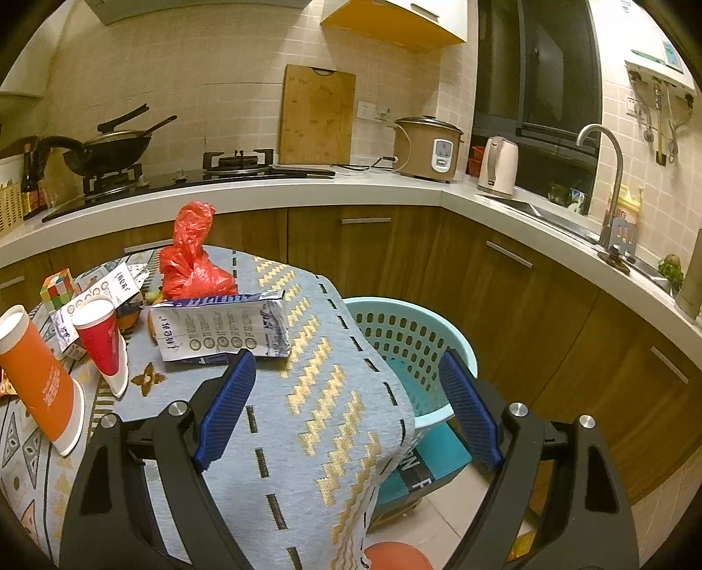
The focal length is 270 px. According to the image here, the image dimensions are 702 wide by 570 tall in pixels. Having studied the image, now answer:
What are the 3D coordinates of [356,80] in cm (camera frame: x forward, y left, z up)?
(95.4, -2.9, 92.1)

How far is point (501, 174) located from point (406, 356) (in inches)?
32.74

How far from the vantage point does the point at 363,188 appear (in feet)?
1.987

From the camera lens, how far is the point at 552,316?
0.487 metres

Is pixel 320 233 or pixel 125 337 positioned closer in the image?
pixel 125 337

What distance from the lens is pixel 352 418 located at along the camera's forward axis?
0.199 metres

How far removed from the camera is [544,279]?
1.628 feet

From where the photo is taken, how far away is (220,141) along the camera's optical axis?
33.55 inches

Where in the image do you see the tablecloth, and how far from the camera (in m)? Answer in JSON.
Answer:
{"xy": [307, 395], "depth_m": 0.216}

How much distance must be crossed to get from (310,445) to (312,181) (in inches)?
21.26

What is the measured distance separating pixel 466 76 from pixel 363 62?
52.2cm

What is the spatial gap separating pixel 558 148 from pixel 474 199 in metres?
0.675

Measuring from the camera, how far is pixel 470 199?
0.636 m

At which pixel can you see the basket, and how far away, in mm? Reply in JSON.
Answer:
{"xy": [404, 333], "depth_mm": 488}

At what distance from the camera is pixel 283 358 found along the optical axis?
248mm

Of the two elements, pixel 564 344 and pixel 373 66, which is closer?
pixel 564 344

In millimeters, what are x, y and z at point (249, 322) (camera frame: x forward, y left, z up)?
(219, 86, -31)

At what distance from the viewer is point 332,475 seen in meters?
0.154

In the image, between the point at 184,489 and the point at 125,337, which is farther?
the point at 125,337
